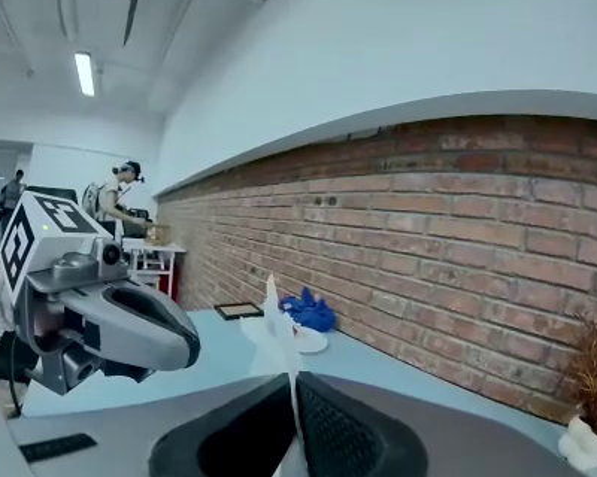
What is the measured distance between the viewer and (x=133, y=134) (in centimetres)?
359.1

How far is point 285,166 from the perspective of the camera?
105.3cm

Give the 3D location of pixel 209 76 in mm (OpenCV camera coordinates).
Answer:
(-857, -1609, 1917)

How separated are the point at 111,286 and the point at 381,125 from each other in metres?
0.74

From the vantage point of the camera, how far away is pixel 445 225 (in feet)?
1.73

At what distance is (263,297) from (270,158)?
2.332ft

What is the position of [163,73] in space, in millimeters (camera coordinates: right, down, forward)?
(-1990, -2524, 2732)

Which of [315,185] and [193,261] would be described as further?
[193,261]

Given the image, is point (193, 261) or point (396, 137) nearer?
point (396, 137)

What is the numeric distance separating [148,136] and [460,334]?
512.9cm

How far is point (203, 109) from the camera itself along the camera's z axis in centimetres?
183.3

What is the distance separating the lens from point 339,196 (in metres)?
0.80

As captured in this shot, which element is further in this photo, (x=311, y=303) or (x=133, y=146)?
(x=133, y=146)

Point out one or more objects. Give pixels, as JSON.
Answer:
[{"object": "white paper tissue", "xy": [275, 324]}]

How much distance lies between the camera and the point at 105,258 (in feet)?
0.53

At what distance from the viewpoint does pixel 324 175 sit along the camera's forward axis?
2.830ft

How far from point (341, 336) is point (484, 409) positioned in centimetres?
45.0

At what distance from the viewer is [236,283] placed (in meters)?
1.28
